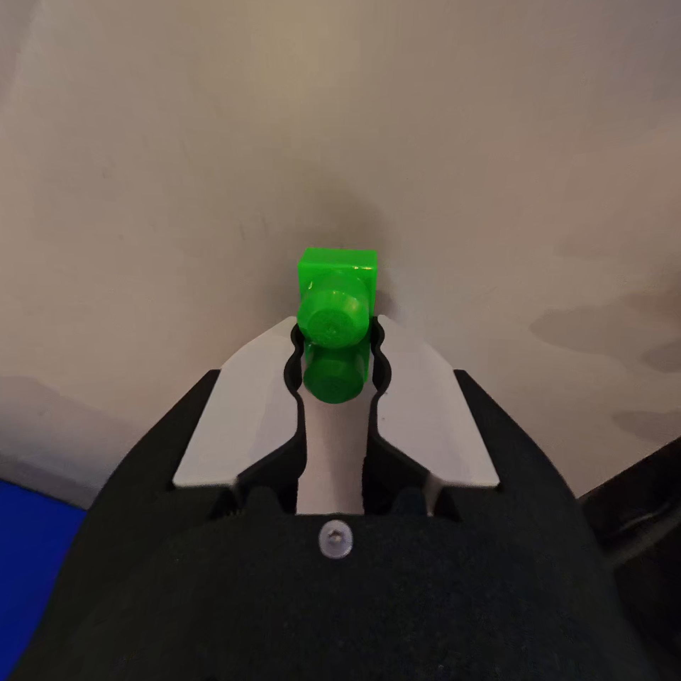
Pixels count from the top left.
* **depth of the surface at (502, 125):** 0.126 meters
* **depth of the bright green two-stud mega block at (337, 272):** 0.109 meters
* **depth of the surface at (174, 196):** 0.131 meters
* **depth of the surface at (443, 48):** 0.114 meters
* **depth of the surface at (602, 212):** 0.143 meters
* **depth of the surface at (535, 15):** 0.111 meters
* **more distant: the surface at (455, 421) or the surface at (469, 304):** The surface at (469, 304)
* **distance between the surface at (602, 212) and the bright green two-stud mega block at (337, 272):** 0.142 meters
